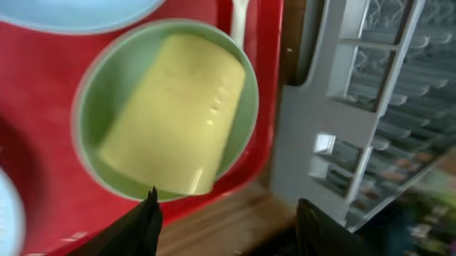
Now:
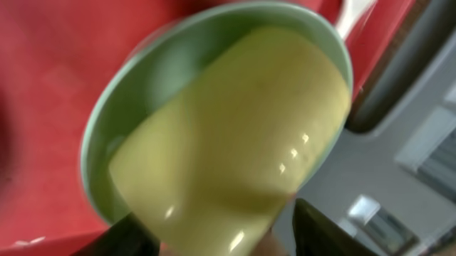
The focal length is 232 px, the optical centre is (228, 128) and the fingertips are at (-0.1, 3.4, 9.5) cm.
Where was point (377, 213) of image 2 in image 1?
[335, 142]
